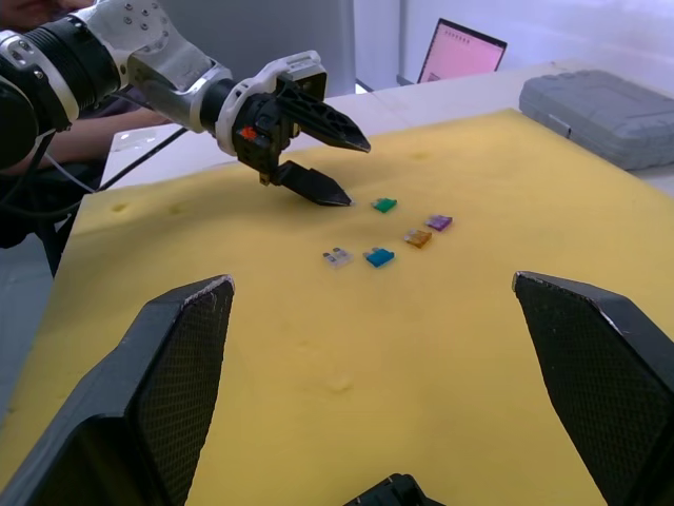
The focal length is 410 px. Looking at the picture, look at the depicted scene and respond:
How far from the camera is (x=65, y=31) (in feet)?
0.953

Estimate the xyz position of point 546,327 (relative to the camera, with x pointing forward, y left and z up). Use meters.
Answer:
(0.090, -0.045, -0.016)

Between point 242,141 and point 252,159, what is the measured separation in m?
0.017

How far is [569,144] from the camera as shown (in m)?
0.443

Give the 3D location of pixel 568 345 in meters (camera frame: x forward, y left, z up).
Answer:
(0.082, -0.045, -0.018)

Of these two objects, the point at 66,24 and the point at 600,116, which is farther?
the point at 600,116

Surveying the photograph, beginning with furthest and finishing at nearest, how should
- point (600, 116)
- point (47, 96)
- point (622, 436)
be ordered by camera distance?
point (600, 116)
point (47, 96)
point (622, 436)

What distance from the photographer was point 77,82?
299 millimetres

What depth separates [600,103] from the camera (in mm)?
481

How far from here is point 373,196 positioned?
1.263 feet

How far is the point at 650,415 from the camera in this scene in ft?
0.202

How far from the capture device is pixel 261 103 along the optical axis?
0.327m

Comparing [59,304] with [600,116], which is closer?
[59,304]

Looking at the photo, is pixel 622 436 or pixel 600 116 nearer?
pixel 622 436

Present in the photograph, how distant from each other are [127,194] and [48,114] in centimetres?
12.8

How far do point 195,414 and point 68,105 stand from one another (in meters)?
0.311

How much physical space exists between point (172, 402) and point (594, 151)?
52.3cm

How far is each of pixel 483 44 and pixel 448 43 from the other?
0.493 feet

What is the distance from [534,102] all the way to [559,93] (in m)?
0.033

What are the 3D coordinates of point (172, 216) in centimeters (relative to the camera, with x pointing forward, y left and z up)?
(37.7, 15.0, 3.4)

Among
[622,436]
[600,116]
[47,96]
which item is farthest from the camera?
[600,116]

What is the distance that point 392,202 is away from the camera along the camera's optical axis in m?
0.372

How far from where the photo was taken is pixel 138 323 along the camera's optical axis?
2.77 inches
